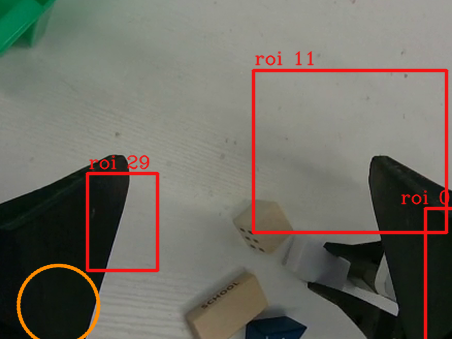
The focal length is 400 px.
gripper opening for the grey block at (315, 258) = 3.3 cm
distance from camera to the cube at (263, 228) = 30.9 cm
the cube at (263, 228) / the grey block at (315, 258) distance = 8.6 cm
